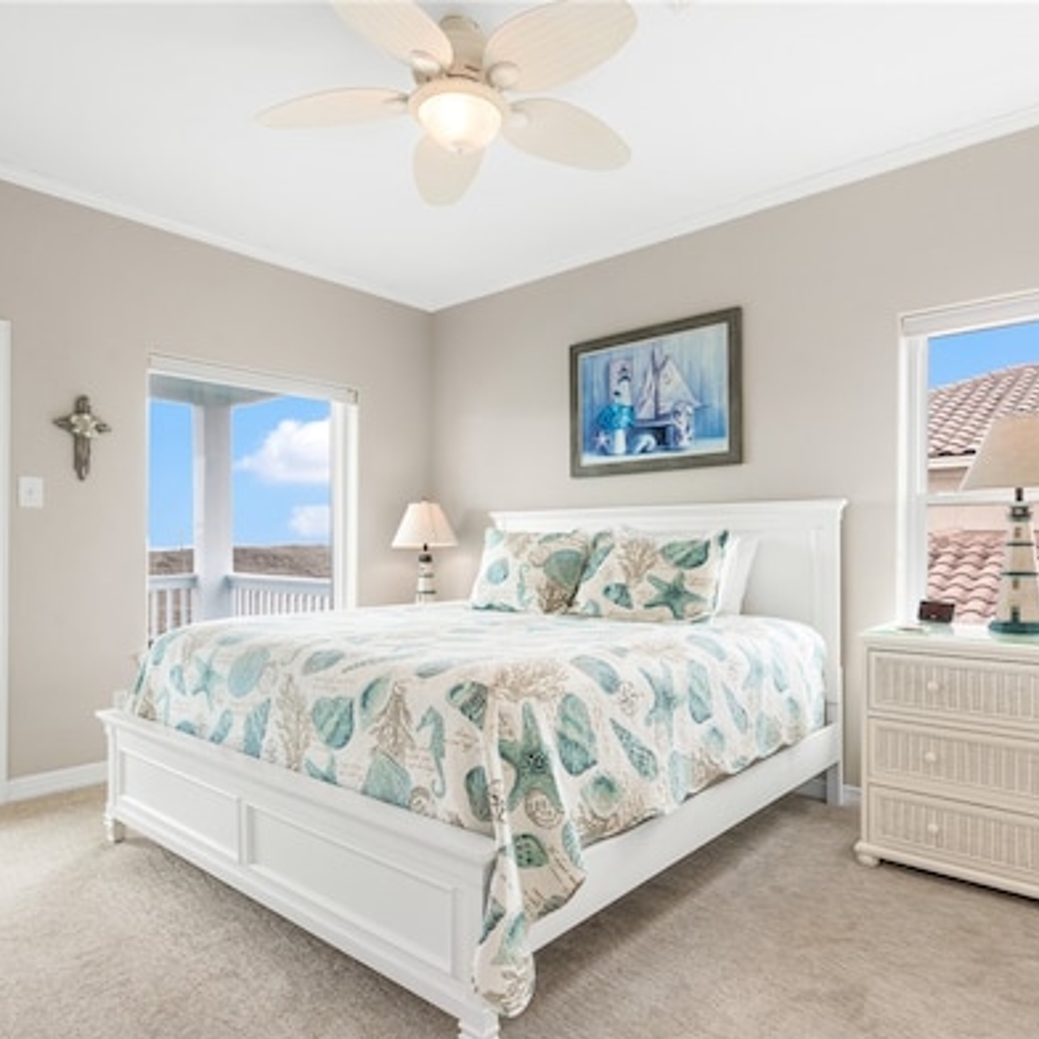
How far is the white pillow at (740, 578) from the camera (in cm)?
318.8
